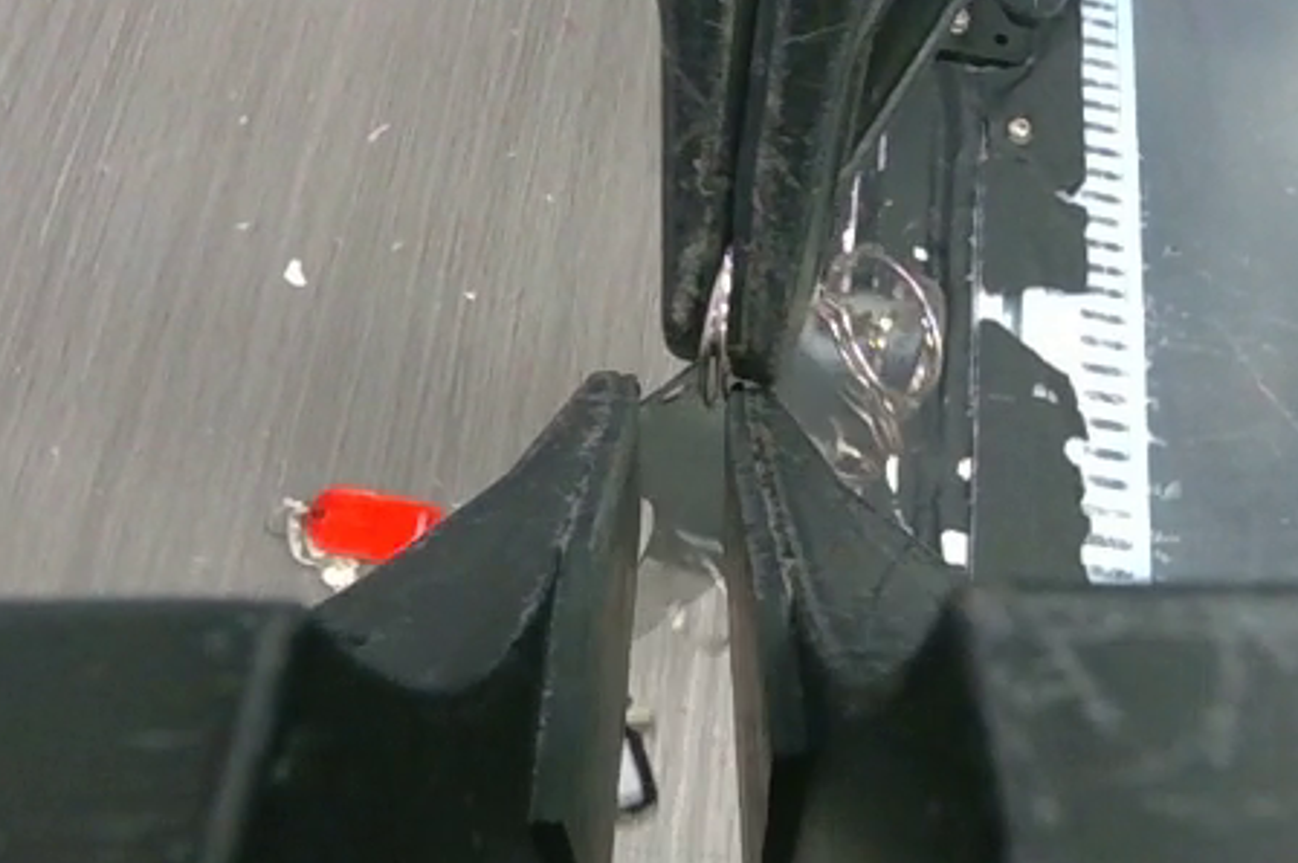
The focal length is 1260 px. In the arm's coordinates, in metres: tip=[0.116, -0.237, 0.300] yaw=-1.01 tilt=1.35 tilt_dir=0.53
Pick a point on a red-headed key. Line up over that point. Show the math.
Red-headed key: at (366, 528)
Where the gripper would land: (674, 398)
Offset right in the image ≈ -0.075 m
Offset up in the image ≈ 0.054 m, ignoring height (the point only appears below the landing spot because of the viewpoint)
Image right, in the arm's axes = (cos(yaw), sin(yaw)) = (cos(-1.01), sin(-1.01)) = (0.532, -0.847)
Image up, in the arm's axes = (-sin(yaw), cos(yaw)) = (0.847, 0.532)
Move = offset right × image right + offset up × image up = -0.075 × (0.532, -0.847) + 0.054 × (0.847, 0.532) = (0.006, 0.092) m
New position = tip + move = (0.116, -0.237) + (0.006, 0.092) = (0.122, -0.145) m
Length of the move = √(0.006² + 0.092²) = 0.092 m
Lined up before moving (within 0.02 m)? 0.092 ≥ 0.02, so no
